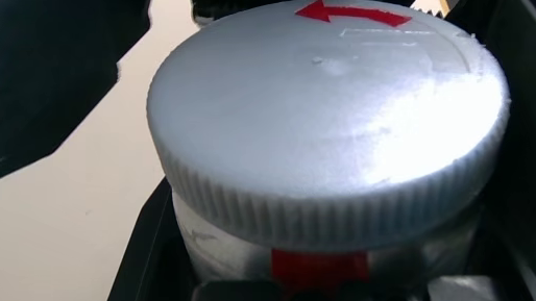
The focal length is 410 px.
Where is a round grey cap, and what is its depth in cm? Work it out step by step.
Pixel: (331, 124)
Edges: (149, 124), (505, 124)
Apparent span = 505 - 149 = 356 px
Actual span ~ 6.5 cm
Distance from the camera = focal length * actual span / apparent span = 410 * 6.5 / 356 = 7.5 cm
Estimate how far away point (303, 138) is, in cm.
7.2
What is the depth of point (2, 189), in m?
0.26
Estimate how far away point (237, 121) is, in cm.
7.6
